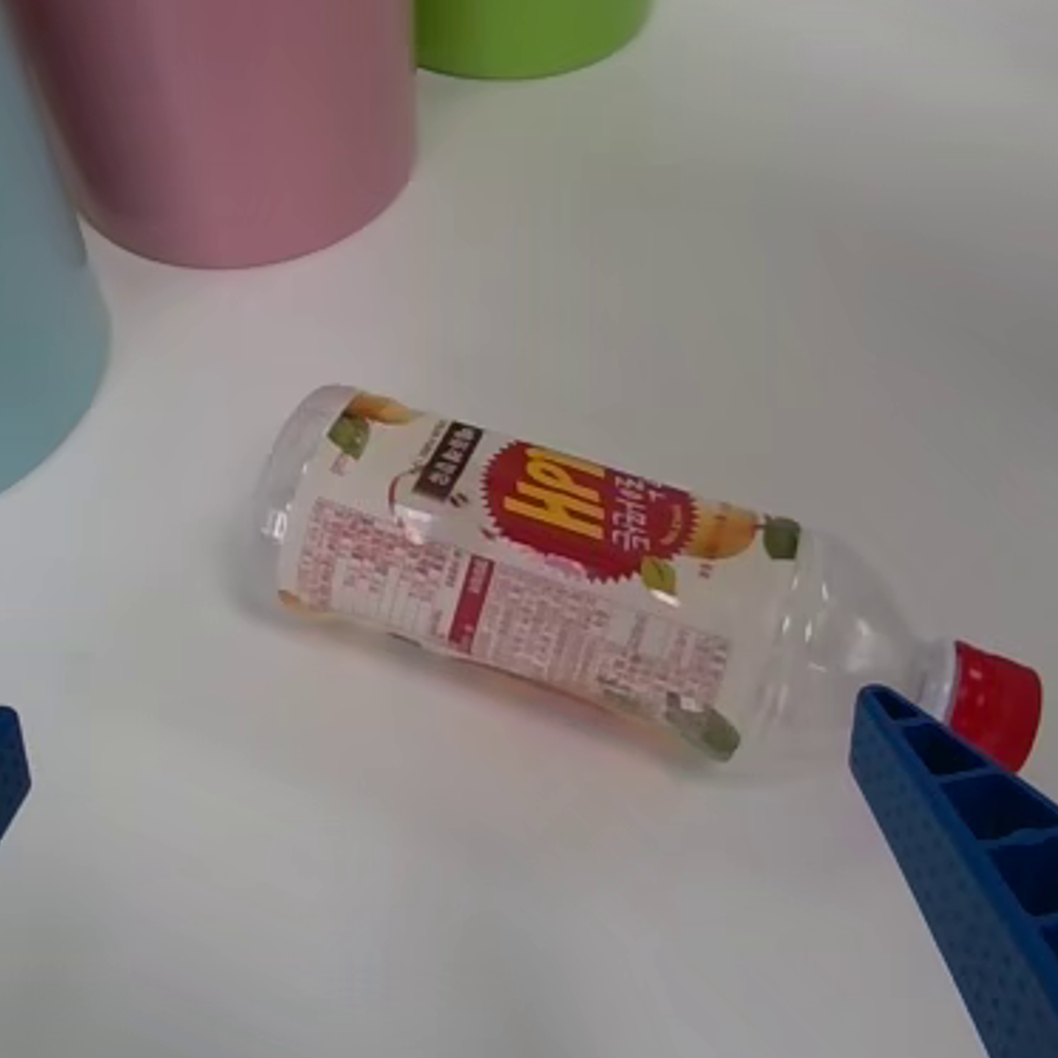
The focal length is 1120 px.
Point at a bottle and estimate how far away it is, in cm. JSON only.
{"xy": [724, 631], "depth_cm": 27.5}
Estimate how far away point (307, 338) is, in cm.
41.9
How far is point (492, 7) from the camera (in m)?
0.48
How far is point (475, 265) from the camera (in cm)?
44.1
